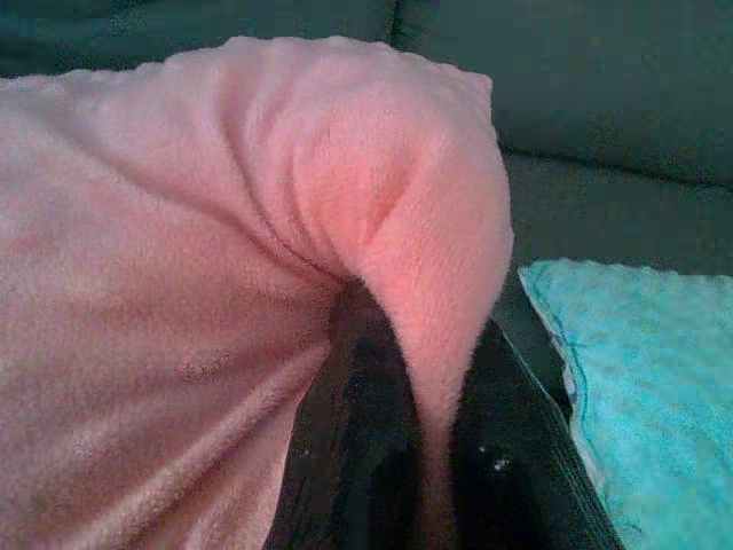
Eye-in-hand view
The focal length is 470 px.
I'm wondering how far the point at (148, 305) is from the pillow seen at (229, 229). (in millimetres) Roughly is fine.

22 millimeters

